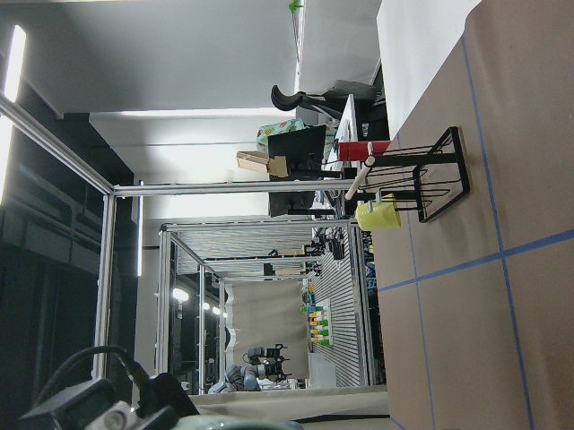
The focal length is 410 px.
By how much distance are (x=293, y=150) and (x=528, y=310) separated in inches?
73.42

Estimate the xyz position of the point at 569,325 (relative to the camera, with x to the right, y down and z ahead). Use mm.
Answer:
(345, 137, 502)

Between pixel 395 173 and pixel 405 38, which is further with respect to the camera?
pixel 405 38

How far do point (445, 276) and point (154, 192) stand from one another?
1.04 m

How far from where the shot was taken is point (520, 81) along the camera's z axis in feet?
1.90

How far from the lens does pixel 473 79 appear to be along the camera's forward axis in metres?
0.71

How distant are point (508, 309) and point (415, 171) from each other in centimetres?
43.2

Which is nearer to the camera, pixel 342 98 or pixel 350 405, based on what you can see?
pixel 350 405

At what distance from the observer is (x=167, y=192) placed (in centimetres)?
148.7

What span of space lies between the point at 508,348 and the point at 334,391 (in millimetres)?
1307

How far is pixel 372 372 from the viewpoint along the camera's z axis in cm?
188.2

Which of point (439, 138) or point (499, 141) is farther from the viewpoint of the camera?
point (439, 138)

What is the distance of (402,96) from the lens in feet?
4.62

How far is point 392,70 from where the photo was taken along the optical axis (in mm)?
1500

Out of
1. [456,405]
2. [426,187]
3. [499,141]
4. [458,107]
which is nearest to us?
[499,141]

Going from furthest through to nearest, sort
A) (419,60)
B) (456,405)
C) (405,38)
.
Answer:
(405,38)
(419,60)
(456,405)

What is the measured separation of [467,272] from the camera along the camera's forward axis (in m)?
0.76

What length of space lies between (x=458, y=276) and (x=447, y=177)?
19.5cm

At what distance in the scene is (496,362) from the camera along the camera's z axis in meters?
0.67

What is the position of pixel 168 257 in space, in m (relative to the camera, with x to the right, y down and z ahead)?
(-0.603, 0.224, 2.098)

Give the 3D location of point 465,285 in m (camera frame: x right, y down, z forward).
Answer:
(0.334, 0.135, 0.774)

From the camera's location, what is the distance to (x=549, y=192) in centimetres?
53.0

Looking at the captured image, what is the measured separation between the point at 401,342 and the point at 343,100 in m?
1.87
